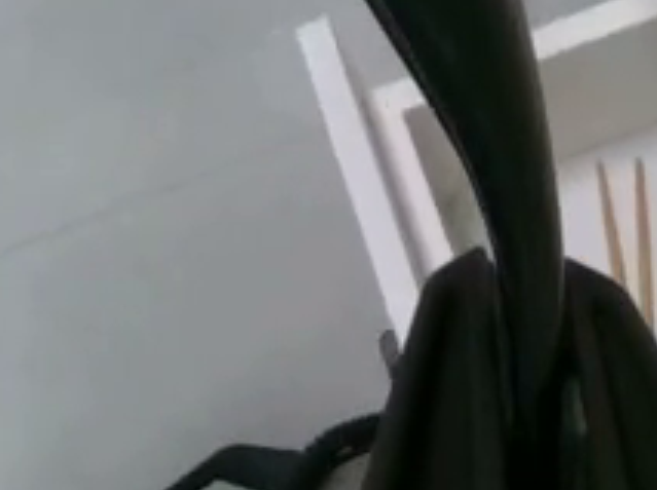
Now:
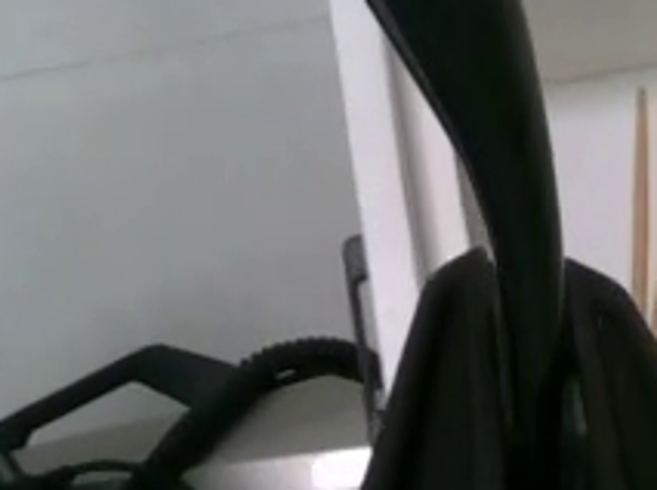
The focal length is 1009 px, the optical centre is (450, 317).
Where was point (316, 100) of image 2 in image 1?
[326, 202]
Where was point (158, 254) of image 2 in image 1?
[211, 363]
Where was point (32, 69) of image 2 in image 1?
[72, 220]
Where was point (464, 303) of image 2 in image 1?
on the gripper
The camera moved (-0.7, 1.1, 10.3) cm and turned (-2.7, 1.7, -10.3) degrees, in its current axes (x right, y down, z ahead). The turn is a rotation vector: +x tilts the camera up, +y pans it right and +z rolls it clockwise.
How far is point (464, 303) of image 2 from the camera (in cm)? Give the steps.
Match in image 1: it moves with the camera, so can't triangulate
Depth by eye ≈ 10.7 cm
